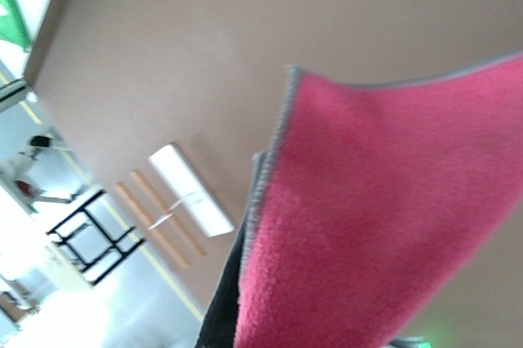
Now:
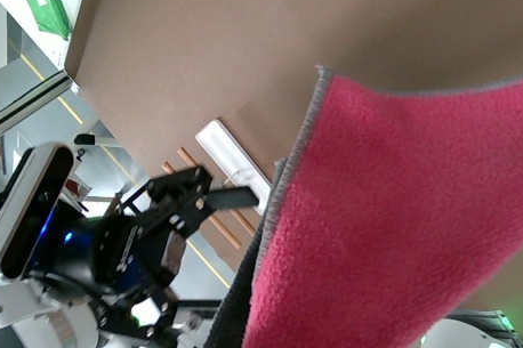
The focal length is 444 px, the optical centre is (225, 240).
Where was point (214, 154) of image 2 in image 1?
[166, 177]
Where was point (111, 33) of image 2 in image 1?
[71, 51]
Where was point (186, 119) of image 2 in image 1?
[142, 140]
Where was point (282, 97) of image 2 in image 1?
[233, 131]
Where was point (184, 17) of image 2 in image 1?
[143, 47]
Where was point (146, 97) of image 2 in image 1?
[104, 115]
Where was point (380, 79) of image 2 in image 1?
hidden
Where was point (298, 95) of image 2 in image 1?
[247, 131]
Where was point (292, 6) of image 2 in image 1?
[244, 52]
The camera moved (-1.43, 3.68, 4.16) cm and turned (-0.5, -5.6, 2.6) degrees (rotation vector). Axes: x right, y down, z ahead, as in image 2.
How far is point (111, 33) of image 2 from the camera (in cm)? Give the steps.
In image 1: (71, 51)
Lens distortion: small
Corrected for the turn = (71, 51) rotated by (0.5, 5.6, -2.6) degrees = (110, 58)
Disparity in y = 58 − 33 = 25 px
Pixels from centre = 58 − 240 = -182 px
Depth = (focal length × move down − pixels from centre × move ahead) ÷ disparity = (444 × 3.68 − (-182) × 4.16) ÷ 25 = (1633.92 − (-757.12)) ÷ 25 = 2391.04 ÷ 25 = 95.6 cm
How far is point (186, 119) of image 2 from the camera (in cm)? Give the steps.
In image 1: (142, 140)
Lens distortion: small
Corrected for the turn = (142, 140) rotated by (0.5, 5.6, -2.6) degrees = (182, 140)
Disparity in y = 140 − 119 = 21 px
Pixels from centre = 140 − 240 = -100 px
Depth = (focal length × move down − pixels from centre × move ahead) ÷ disparity = (444 × 3.68 − (-100) × 4.16) ÷ 21 = (1633.92 − (-416)) ÷ 21 = 2049.92 ÷ 21 = 97.6 cm
